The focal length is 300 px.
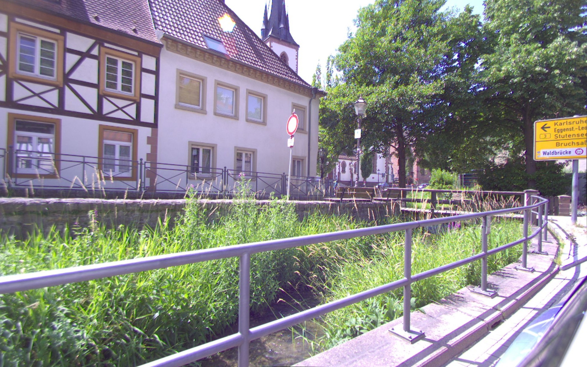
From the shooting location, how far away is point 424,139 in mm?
22153

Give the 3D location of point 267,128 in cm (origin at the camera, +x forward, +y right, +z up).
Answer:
(1615, -117, 261)

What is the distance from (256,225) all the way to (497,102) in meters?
19.1

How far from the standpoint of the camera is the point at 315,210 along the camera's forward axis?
7.94 metres

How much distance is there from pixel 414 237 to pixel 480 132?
14.8m

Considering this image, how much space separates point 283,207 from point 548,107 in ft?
53.0

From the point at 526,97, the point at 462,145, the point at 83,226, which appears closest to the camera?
the point at 83,226

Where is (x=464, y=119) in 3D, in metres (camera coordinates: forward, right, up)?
(19.30, 11.12, 3.73)

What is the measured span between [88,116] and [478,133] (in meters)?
21.0

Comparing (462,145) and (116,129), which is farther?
(462,145)

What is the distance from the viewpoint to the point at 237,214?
5314mm

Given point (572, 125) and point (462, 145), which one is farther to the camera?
point (462, 145)

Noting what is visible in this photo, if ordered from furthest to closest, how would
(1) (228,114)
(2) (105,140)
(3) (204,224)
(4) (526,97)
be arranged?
(4) (526,97) > (1) (228,114) > (2) (105,140) > (3) (204,224)

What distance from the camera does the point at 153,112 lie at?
1205 centimetres

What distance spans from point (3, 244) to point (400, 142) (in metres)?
20.1

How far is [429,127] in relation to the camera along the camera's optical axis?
2113 centimetres

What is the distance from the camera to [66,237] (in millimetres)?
4467

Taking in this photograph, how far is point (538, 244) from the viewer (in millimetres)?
6850

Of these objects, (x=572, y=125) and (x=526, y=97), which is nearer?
(x=572, y=125)

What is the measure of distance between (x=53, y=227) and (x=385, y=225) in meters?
8.86

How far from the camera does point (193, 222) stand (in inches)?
202

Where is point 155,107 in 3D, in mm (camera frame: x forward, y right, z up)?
(12101, -5339, 2798)

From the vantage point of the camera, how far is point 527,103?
1844 cm
